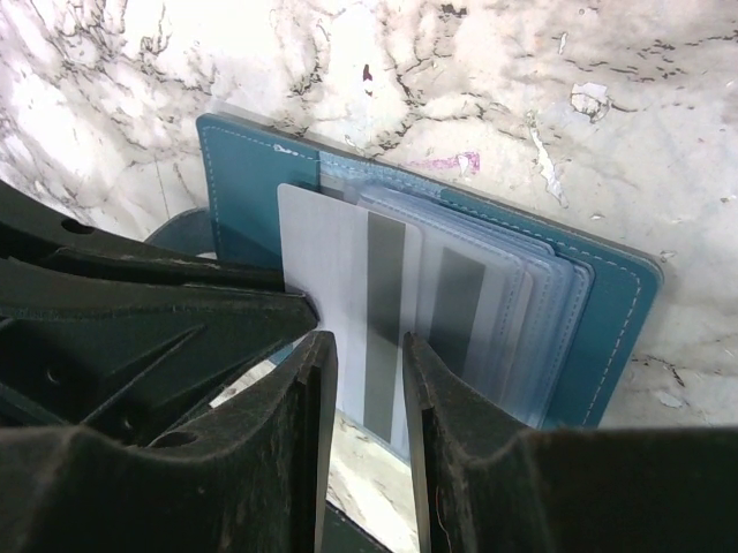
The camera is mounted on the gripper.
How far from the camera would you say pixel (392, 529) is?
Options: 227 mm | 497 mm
227 mm
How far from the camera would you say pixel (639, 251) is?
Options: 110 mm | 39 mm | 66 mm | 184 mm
110 mm
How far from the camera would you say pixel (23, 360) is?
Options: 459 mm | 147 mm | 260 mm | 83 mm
147 mm
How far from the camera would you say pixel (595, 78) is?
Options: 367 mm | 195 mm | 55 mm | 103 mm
103 mm
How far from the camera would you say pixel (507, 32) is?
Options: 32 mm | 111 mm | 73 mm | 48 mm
111 mm
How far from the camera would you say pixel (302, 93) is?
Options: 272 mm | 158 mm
158 mm
